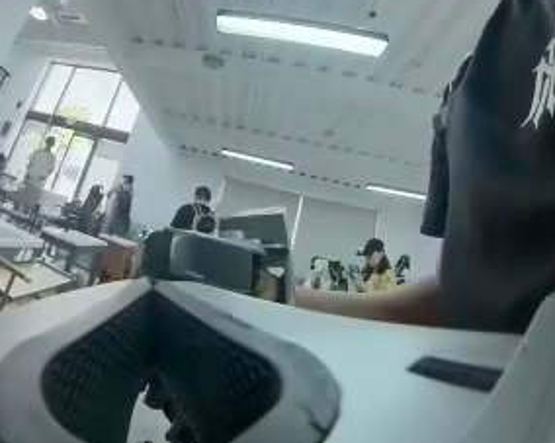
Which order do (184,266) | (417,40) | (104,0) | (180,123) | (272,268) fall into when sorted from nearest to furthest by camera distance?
(184,266) < (272,268) < (104,0) < (417,40) < (180,123)

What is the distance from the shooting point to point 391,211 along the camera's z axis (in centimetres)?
585.6

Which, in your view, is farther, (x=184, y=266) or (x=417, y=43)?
(x=417, y=43)

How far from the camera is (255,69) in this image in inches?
102.67

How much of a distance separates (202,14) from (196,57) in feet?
1.83

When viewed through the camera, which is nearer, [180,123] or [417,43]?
[417,43]

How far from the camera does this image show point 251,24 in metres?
1.66

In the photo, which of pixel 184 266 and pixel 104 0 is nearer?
pixel 184 266

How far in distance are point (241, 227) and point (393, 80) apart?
2.94 metres

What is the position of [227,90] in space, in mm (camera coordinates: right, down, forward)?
(-510, -1509, 3240)

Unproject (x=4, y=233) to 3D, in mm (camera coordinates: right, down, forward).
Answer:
(-1561, 189, 1303)

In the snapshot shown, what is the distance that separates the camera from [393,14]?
1858 mm

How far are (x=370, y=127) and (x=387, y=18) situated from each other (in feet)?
6.18

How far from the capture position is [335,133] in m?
4.06

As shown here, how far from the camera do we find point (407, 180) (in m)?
5.04

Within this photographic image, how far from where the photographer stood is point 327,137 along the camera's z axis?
4247 mm

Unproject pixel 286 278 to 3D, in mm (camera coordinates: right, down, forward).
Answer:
(8, 46, 260)

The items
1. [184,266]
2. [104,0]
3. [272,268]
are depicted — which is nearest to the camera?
[184,266]

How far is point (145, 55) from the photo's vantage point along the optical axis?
2.40 meters

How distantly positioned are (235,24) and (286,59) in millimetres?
962

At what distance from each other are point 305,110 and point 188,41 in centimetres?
166.2

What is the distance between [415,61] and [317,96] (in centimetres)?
109.3

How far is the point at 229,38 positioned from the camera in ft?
7.39
